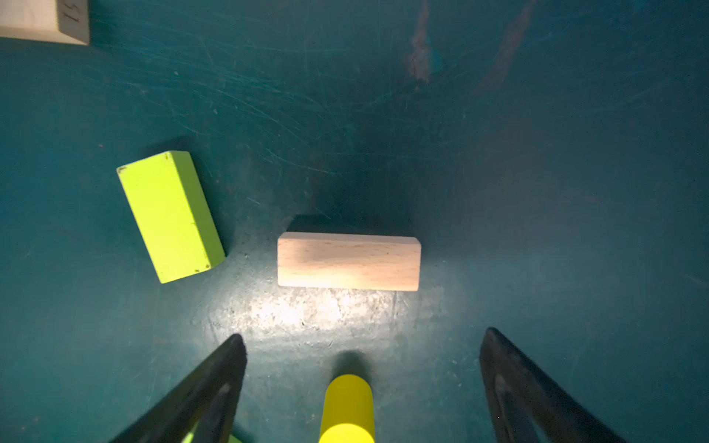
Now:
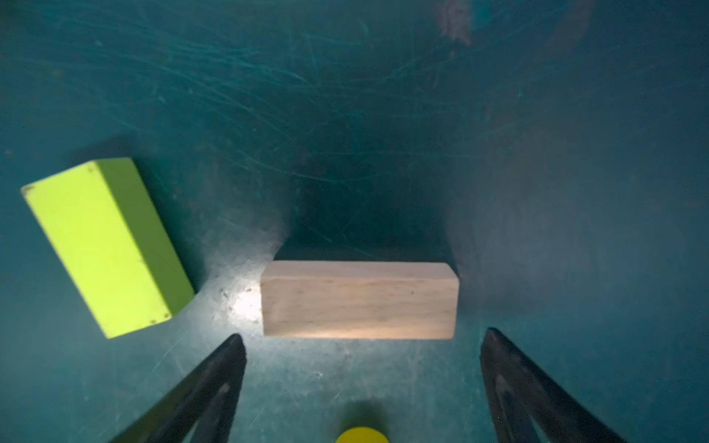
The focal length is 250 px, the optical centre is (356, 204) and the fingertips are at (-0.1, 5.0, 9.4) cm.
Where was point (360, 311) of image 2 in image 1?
[350, 267]
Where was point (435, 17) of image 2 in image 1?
[405, 64]
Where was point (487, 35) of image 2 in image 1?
[440, 76]
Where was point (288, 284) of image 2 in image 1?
[298, 244]
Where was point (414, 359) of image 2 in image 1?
[391, 312]
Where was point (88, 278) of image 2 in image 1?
[153, 236]
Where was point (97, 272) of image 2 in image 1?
[161, 232]
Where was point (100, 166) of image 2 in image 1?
[173, 155]
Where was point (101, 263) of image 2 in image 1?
[164, 225]
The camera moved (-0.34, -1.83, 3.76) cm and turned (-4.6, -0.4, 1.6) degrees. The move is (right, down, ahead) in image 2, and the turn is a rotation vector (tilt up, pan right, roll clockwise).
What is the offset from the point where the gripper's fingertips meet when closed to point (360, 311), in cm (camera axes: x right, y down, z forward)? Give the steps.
Match in image 1: (350, 267)
Lens distortion: small
With the camera's turn undone = (350, 267) rotated by (4.6, 0.4, -1.6) degrees = (353, 246)
Parallax in y = 246 - 311 = -65 px
Pixels from centre = 246 - 204 = 42 px
Depth = (focal length * move down - pixels from centre * move ahead) / parallax = (250 * (-1.83) - 42 * 3.76) / (-65) = (-457.5 - 157.92) / (-65) = -615.42 / (-65) = 9.5 cm
Right of the camera ~ 0.2 cm
Down from the camera ~ 3.8 cm
Offset = (right, down, depth) - fingertips = (0.2, 3.8, 9.5) - (-0.1, 5.0, 9.4) = (0.3, -1.2, 0.1) cm
Between the fingers? maybe
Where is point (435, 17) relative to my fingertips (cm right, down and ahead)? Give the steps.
Match in image 1: (405, 64)
Lens distortion: small
With the camera's turn undone = (405, 64) rotated by (4.6, 0.4, -1.6) degrees = (405, 35)
Parallax in x = 405 - 435 = -30 px
Pixels from centre = 405 - 356 = 49 px
Depth = (focal length * move right - pixels from centre * move ahead) / parallax = (250 * (-0.34) - 49 * 3.76) / (-30) = (-85 - 184.24) / (-30) = -269.24 / (-30) = 9.0 cm
Right of the camera ~ 2.8 cm
Down from the camera ~ -6.3 cm
Offset = (right, down, depth) - fingertips = (2.8, -6.3, 9.0) - (-0.1, 5.0, 9.4) = (2.9, -11.3, -0.4) cm
Between the fingers? no
